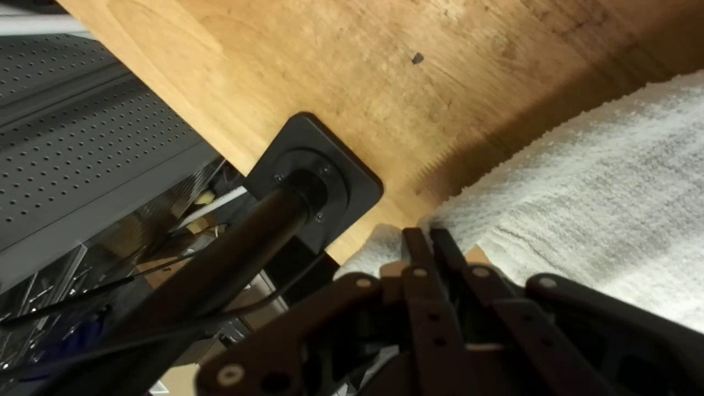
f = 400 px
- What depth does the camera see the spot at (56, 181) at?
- 80.4 cm
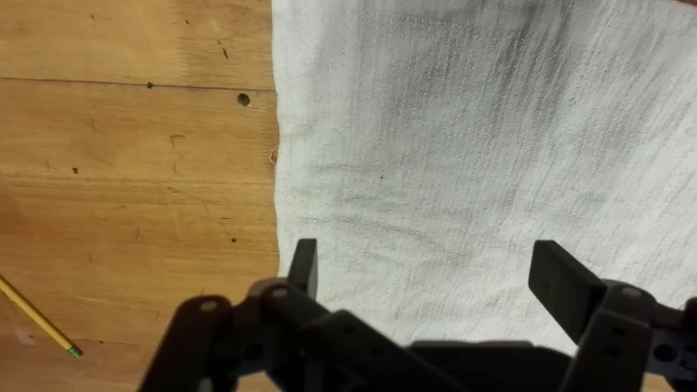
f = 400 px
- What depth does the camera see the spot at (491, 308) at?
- 37.9 cm
